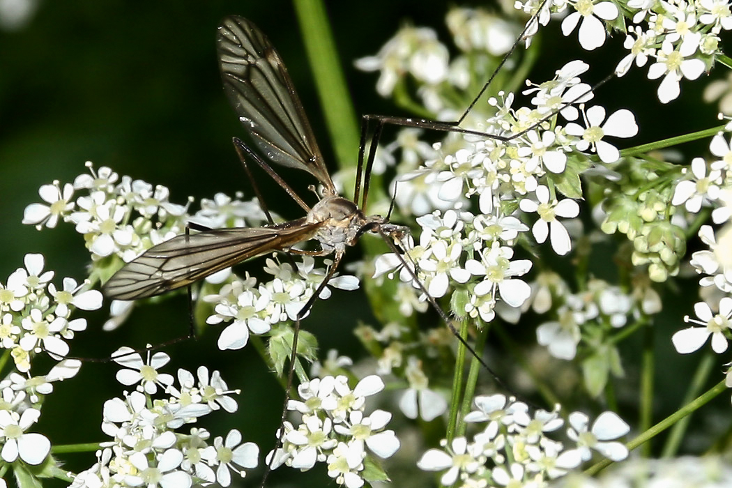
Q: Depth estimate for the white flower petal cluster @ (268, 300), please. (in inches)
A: Close to 4.0 inches.
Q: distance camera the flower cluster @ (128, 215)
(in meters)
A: 0.107 meters or so.
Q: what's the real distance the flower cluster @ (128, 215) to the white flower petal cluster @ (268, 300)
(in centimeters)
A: Estimated: 1.4 centimeters.
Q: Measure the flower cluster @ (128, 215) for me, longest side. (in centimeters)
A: Around 1.8 centimeters, longest side.
